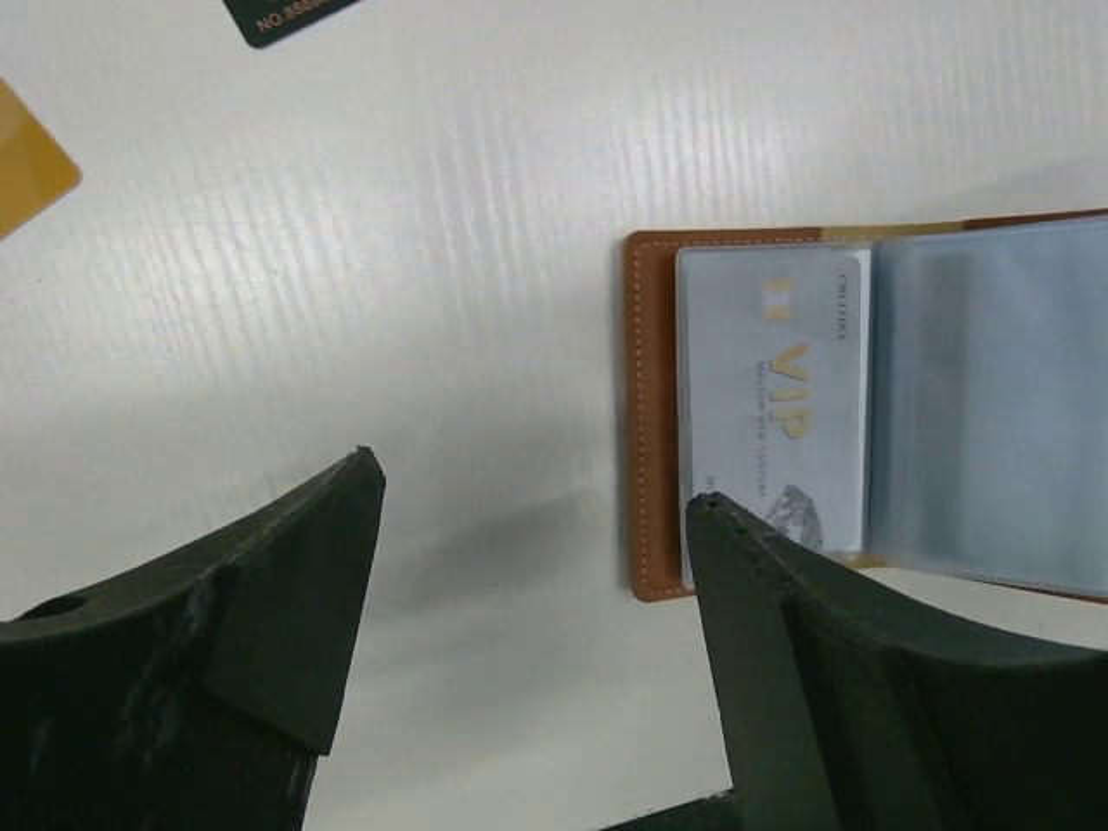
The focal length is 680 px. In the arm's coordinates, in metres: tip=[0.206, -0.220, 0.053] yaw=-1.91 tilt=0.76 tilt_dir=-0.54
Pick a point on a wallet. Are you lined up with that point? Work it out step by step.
Wallet: at (651, 492)
Going straight down, the gripper lands at: (509, 472)
Offset right in the picture ≈ 0.039 m
Offset up in the picture ≈ -0.006 m
Picture right, in the arm's axes = (cos(yaw), sin(yaw)) = (cos(-1.91), sin(-1.91)) = (-0.333, -0.943)
Picture up, in the arm's axes = (-sin(yaw), cos(yaw)) = (0.943, -0.333)
Move = offset right × picture right + offset up × picture up = 0.039 × (-0.333, -0.943) + (-0.006) × (0.943, -0.333) = (-0.019, -0.035) m
New position = tip + move = (0.206, -0.220) + (-0.019, -0.035) = (0.187, -0.255) m
Length of the move = √((-0.019)² + (-0.035)²) = 0.040 m
Lined up (within 0.02 m)? 0.040 ≥ 0.02, so no
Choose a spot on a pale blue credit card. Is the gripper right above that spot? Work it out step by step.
Pale blue credit card: at (771, 315)
Going straight down, the gripper lands at: (509, 472)
Offset right in the picture ≈ 0.072 m
Offset up in the picture ≈ 0.042 m
Picture right, in the arm's axes = (cos(yaw), sin(yaw)) = (cos(-1.91), sin(-1.91)) = (-0.333, -0.943)
Picture up, in the arm's axes = (-sin(yaw), cos(yaw)) = (0.943, -0.333)
Move = offset right × picture right + offset up × picture up = 0.072 × (-0.333, -0.943) + 0.042 × (0.943, -0.333) = (0.016, -0.082) m
New position = tip + move = (0.206, -0.220) + (0.016, -0.082) = (0.222, -0.302) m
Length of the move = √(0.016² + (-0.082)²) = 0.084 m
Lined up (within 0.02 m)? 0.084 ≥ 0.02, so no
